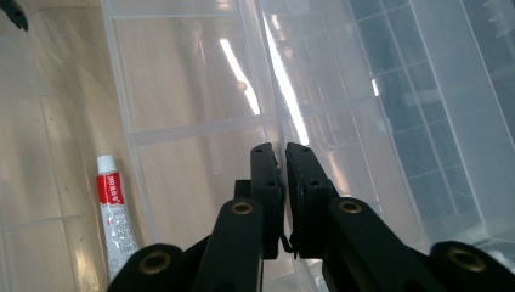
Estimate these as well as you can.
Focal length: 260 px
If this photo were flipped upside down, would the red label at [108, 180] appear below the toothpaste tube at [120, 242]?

yes

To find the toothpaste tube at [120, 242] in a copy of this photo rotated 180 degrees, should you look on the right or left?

right

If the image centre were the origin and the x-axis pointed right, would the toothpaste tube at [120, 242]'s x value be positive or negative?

negative

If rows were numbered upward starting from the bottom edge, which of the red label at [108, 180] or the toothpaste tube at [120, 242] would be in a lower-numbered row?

the toothpaste tube

